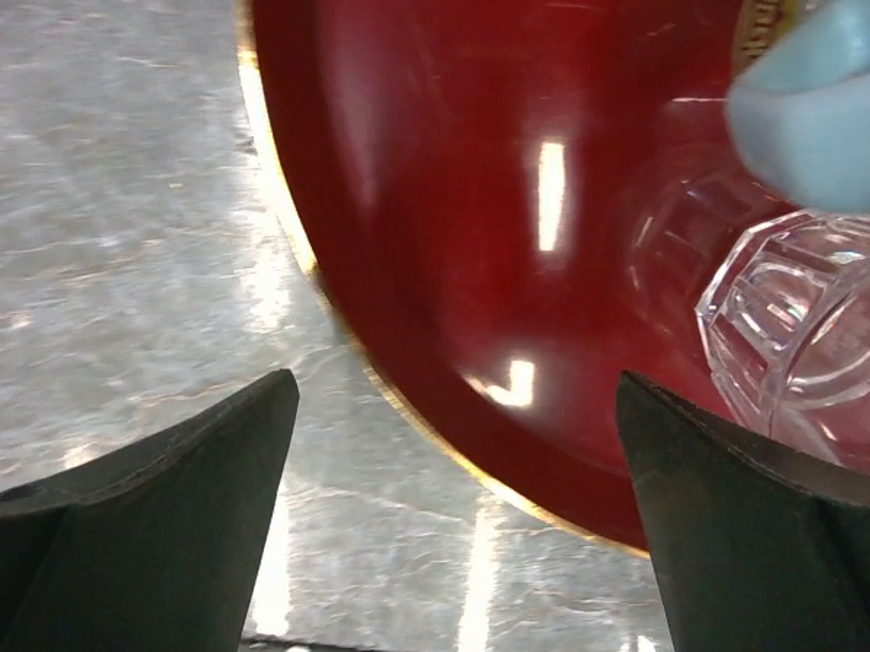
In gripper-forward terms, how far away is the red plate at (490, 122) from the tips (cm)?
Still 5.4 cm.
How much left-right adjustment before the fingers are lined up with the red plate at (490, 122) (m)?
It's 0.010 m to the right.
